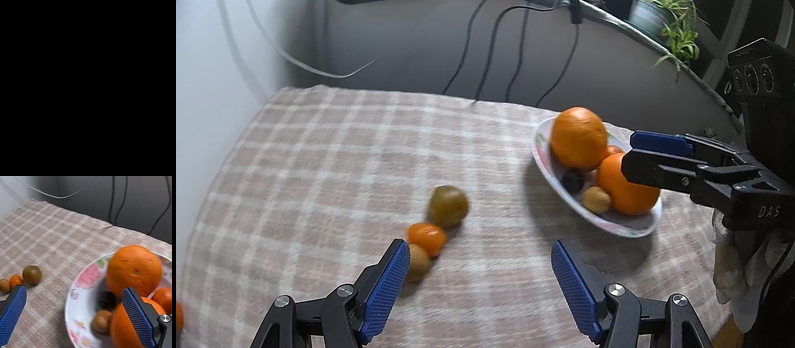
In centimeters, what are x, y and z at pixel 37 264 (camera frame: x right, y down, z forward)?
(-9.4, 0.6, 27.7)

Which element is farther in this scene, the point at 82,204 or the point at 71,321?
the point at 82,204

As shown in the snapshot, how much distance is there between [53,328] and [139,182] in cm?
38.6

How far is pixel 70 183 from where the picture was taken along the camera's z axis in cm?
49.7

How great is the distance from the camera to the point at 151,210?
1.230ft

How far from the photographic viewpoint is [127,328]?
129mm

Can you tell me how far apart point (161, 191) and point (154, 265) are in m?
0.261

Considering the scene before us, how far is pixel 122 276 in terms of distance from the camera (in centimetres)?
17.0

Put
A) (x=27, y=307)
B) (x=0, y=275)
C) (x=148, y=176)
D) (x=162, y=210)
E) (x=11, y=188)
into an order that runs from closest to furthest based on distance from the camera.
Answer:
1. (x=27, y=307)
2. (x=0, y=275)
3. (x=148, y=176)
4. (x=162, y=210)
5. (x=11, y=188)

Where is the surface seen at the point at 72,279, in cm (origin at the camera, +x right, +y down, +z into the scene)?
(-2.2, 2.9, 24.7)

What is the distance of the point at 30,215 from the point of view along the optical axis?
400 mm

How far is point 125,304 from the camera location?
0.114 m

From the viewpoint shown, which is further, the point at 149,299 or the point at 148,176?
the point at 148,176

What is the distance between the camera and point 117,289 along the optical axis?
179mm

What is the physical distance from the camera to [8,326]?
0.077 metres

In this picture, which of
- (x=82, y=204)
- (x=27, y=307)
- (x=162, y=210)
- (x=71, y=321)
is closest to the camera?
(x=71, y=321)

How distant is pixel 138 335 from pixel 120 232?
0.248m

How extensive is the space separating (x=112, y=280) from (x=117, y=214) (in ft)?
1.120

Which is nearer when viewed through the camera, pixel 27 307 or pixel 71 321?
pixel 71 321

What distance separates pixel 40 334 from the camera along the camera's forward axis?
7.49 inches

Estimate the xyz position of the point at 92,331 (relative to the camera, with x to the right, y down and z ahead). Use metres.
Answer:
(0.009, 0.087, 0.173)

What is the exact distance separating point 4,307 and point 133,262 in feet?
0.459

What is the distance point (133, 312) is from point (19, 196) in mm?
497
